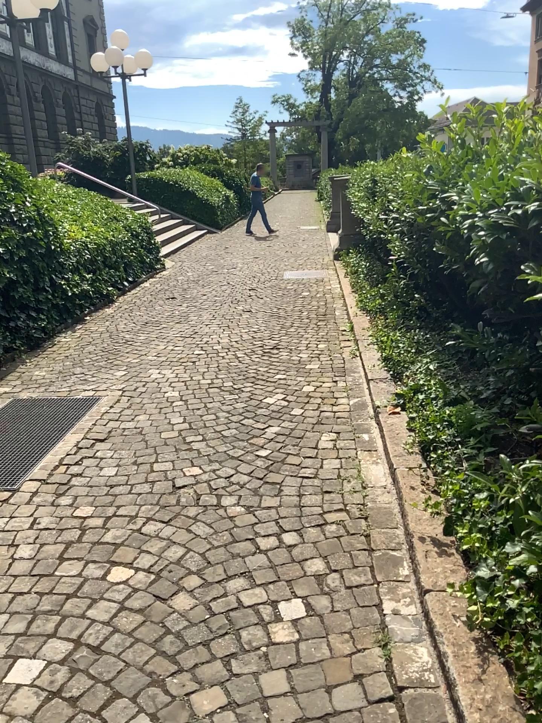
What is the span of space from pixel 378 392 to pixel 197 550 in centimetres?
191

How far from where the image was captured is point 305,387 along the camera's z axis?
417cm

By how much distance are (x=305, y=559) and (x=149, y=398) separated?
2.01 meters

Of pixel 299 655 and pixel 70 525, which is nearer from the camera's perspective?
pixel 299 655

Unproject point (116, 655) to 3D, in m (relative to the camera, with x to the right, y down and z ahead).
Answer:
(-0.49, 0.96, 1.91)

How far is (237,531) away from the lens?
8.40ft

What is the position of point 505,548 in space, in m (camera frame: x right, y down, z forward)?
(0.77, 0.63, 1.96)

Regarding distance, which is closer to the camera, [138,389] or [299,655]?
[299,655]

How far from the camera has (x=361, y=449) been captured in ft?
10.6

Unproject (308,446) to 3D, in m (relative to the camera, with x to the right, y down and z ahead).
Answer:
(0.21, 0.51, 3.31)

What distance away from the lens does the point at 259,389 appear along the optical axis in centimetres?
416

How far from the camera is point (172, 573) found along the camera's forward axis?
230 centimetres

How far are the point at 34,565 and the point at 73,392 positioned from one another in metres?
1.96

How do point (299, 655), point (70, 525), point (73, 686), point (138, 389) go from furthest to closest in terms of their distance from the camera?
point (138, 389)
point (70, 525)
point (299, 655)
point (73, 686)

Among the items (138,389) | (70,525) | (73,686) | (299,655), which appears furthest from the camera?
(138,389)

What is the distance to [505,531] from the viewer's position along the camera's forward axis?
6.68 ft

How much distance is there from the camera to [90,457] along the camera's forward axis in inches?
128

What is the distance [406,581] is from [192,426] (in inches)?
70.3

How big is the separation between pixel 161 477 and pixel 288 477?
2.10ft

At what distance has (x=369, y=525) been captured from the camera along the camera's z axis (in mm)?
2529

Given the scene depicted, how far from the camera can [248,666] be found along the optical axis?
1.87 m

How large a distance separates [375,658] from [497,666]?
0.37 m
